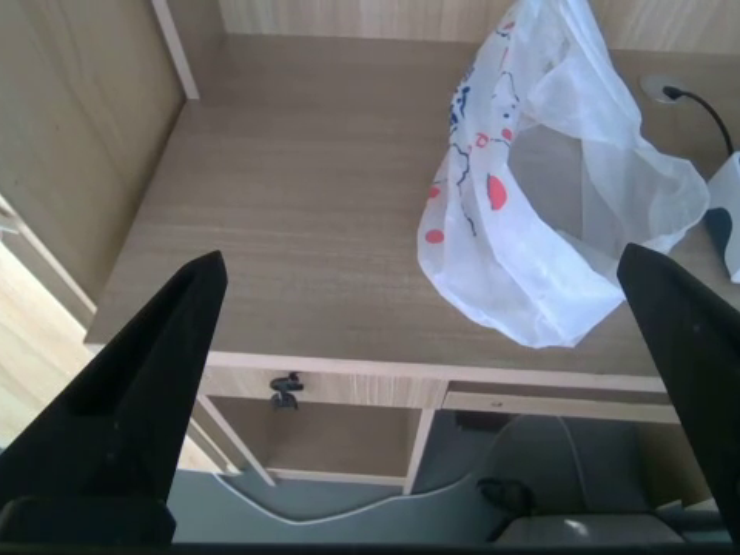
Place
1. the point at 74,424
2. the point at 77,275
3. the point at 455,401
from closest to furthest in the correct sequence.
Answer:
the point at 74,424 → the point at 77,275 → the point at 455,401

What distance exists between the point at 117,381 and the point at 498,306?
1.145 ft

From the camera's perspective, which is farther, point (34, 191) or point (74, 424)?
point (34, 191)

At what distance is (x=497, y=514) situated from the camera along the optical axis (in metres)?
1.001

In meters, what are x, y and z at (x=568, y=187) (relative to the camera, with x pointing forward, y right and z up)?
(0.531, 0.204, 0.093)

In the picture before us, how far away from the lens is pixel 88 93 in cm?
44.5

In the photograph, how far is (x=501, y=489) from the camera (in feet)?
3.352

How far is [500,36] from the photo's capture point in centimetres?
47.4

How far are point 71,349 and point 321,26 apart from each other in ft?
1.634

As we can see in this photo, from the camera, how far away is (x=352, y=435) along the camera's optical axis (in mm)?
981

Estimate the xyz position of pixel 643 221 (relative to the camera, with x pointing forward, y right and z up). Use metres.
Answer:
(0.464, 0.248, 0.051)

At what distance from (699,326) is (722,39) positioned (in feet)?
2.482

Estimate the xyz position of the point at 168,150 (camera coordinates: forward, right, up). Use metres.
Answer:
(0.560, -0.221, 0.139)

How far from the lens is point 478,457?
3.485 ft

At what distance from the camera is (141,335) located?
0.093 metres

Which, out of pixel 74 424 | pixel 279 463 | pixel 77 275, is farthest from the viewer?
pixel 279 463

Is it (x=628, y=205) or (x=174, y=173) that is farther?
(x=174, y=173)

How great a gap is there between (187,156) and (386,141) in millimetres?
217

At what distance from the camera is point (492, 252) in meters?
0.414

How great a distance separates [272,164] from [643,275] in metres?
0.482

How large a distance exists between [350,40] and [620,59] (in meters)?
0.355

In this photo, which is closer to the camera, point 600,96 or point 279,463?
point 600,96

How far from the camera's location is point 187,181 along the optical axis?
0.533 m
